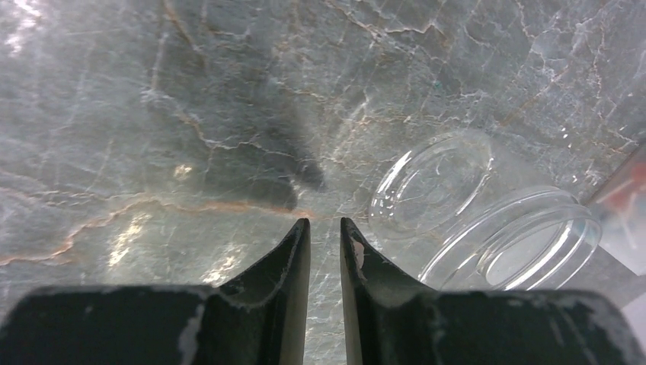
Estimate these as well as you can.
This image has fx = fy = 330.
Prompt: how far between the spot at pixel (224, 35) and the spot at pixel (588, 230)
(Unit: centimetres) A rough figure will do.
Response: Straight line: 33 centimetres.

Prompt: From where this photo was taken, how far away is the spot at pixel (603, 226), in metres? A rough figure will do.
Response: Depth: 0.26 metres.

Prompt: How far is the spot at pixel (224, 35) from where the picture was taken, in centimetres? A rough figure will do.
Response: The camera is 10 centimetres from the spot at pixel (224, 35).

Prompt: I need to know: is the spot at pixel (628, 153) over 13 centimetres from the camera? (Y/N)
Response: Y

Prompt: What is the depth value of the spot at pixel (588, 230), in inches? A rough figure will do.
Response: Its depth is about 11 inches.

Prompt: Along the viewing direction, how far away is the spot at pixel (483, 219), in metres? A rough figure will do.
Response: I'd say 0.22 metres.

